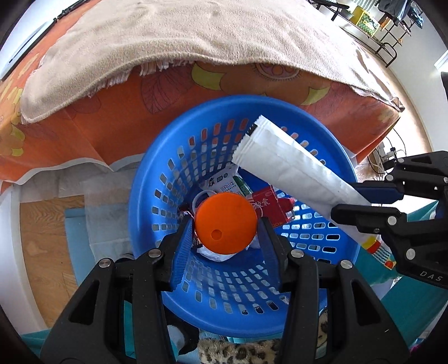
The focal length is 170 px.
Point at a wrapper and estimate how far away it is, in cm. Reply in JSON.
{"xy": [291, 170], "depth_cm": 10.3}
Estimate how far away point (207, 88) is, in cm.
15.6
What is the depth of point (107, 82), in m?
0.098
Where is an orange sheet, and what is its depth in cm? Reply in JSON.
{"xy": [111, 111], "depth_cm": 14.3}
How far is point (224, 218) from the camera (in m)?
0.110
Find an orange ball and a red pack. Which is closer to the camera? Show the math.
Orange ball: at (225, 223), depth ≈ 11.0 cm
Red pack: at (270, 204), depth ≈ 26.4 cm
Comparison: 11.0 < 26.4
Closer: orange ball
